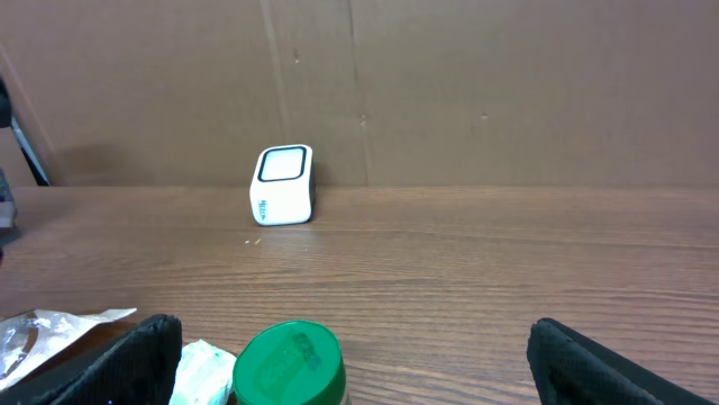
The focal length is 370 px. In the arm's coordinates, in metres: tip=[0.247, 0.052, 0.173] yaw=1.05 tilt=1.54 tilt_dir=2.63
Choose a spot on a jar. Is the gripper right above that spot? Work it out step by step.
Jar: at (288, 372)
Spot straight below the gripper: below the picture
Offset right in the picture ≈ -0.051 m
Offset up in the picture ≈ 0.075 m
Picture right, in the arm's axes = (cos(yaw), sin(yaw)) = (cos(1.05), sin(1.05)) = (0.498, 0.867)
Picture up, in the arm's axes = (-sin(yaw), cos(yaw)) = (-0.867, 0.498)
Move = offset right * picture right + offset up * picture up = -0.051 * (0.498, 0.867) + 0.075 * (-0.867, 0.498) = (-0.090, -0.007) m
Goal = tip + move = (0.247, 0.052) + (-0.090, -0.007) = (0.157, 0.045) m
Length of the move = sqrt((-0.090)^2 + (-0.007)^2) = 0.090 m
Lined up (within 0.02 m)? 0.090 >= 0.02, so no
